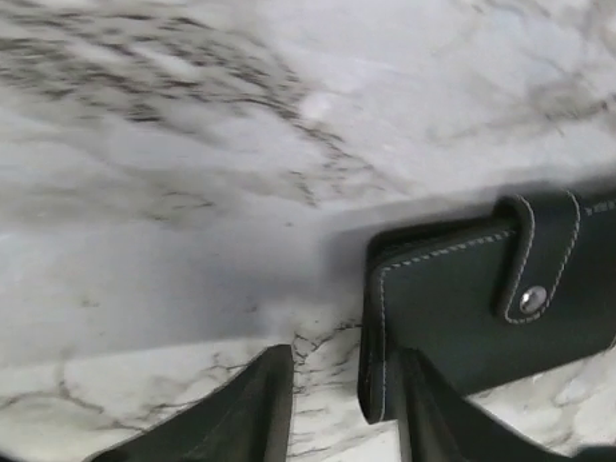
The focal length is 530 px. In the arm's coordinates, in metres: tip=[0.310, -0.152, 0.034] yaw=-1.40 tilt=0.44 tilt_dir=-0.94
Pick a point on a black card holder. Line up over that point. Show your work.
Black card holder: at (516, 293)
Going straight down, the gripper lands at: (322, 318)
Offset right in the picture: about 0.053 m
Offset up in the picture: about 0.009 m
Picture right, in the arm's axes = (cos(yaw), sin(yaw)) = (cos(-1.40), sin(-1.40)) = (0.170, -0.985)
Picture up, in the arm's axes = (-sin(yaw), cos(yaw)) = (0.985, 0.170)
Move = offset right * picture right + offset up * picture up = 0.053 * (0.170, -0.985) + 0.009 * (0.985, 0.170) = (0.018, -0.051) m
New position = tip + move = (0.310, -0.152) + (0.018, -0.051) = (0.328, -0.203) m
Distance to move = sqrt(0.018^2 + (-0.051)^2) = 0.054 m
Already lined up (within 0.02 m)? 0.054 >= 0.02, so no
